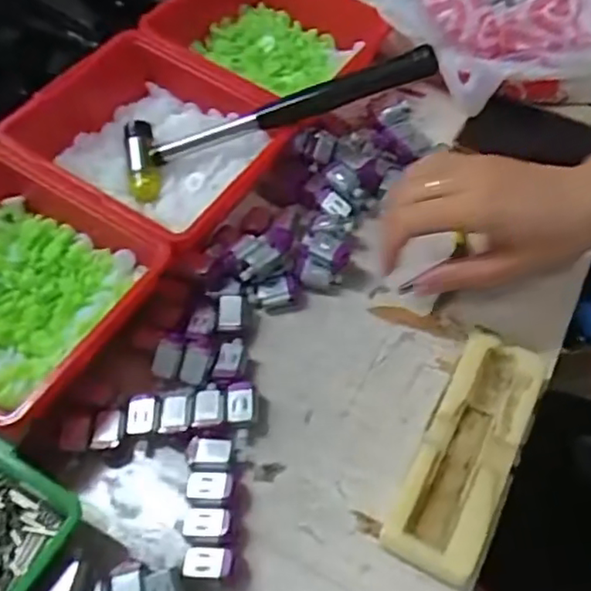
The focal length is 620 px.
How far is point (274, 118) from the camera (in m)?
0.44
